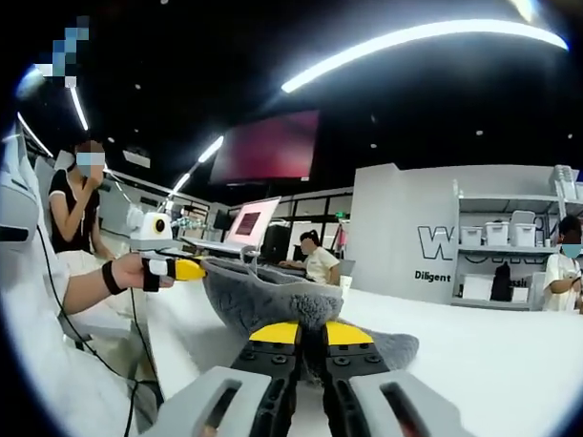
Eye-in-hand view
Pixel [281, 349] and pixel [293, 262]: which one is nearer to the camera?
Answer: pixel [281, 349]
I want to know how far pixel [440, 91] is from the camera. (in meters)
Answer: 1.40 m
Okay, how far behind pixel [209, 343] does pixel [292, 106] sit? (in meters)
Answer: 2.16 m
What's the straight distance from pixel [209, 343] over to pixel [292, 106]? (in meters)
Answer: 2.71 m
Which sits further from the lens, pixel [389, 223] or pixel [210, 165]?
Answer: pixel [210, 165]
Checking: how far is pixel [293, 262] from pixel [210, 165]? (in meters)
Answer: 2.90 m
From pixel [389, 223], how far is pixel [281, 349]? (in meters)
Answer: 2.91 m
